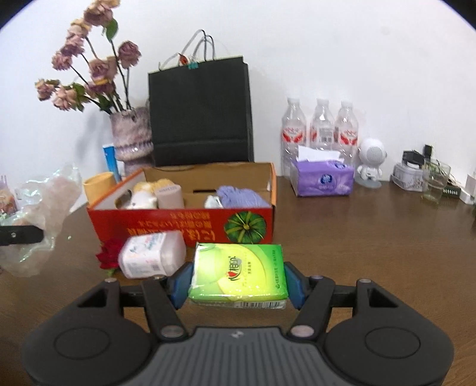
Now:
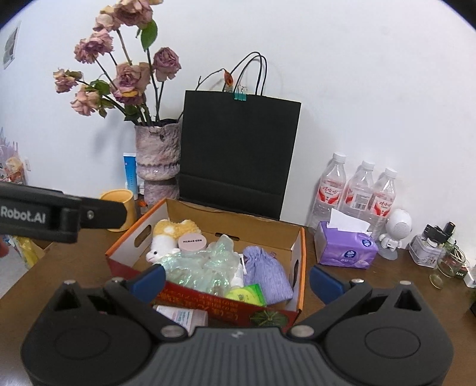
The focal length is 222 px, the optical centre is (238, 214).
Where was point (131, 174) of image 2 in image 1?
[112, 162]
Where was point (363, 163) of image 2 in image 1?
[318, 100]
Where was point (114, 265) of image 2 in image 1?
[96, 216]
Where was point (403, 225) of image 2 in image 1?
[376, 149]
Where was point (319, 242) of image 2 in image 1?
[293, 177]
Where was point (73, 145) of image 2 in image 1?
[57, 158]
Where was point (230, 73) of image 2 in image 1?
[183, 54]
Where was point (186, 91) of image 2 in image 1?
[149, 74]
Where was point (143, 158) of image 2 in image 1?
[120, 140]
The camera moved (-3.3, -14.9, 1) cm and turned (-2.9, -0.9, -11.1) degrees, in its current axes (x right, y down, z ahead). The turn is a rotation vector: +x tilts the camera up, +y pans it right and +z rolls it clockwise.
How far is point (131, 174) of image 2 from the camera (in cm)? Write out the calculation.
Match in image 1: (112, 162)
Lens distortion: too large to triangulate
Depth by eye ≈ 59.5 cm
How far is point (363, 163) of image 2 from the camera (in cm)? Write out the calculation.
Match in image 1: (318, 100)
Lens distortion: too large to triangulate
Depth by eye ≈ 46.3 cm
